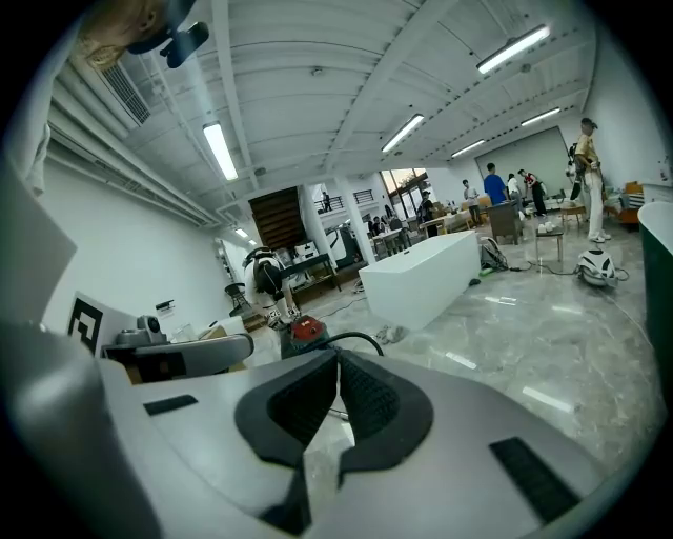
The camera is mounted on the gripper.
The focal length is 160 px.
**Find the real distance, not the image one, between the spot at pixel (333,123) and the spot at pixel (309,206). Use feet.**
6.5 ft

**For this image, determine the depth of the spot at pixel (309,206). Use feet.**
12.5 ft

**Given the spot at pixel (333,123) and the spot at pixel (244,136), return the one closer to the camera.**
the spot at pixel (244,136)

**Is the spot at pixel (268,266) further back in the scene than the spot at pixel (210,244)? Answer yes or no.**
no

